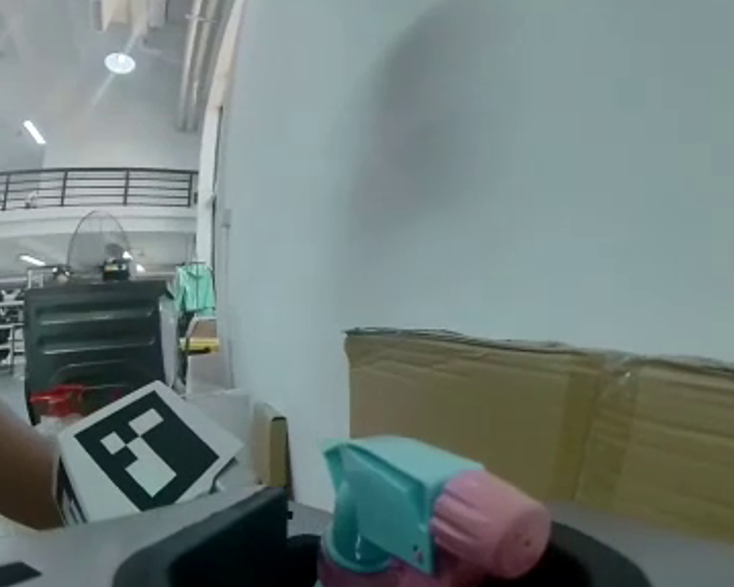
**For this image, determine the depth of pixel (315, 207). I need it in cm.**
About 52 cm

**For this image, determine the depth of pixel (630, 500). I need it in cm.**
About 11 cm

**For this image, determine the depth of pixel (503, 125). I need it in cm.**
About 22 cm

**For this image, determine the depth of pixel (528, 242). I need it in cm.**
About 20 cm

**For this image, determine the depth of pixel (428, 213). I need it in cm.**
About 29 cm

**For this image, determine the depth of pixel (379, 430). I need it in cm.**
About 33 cm

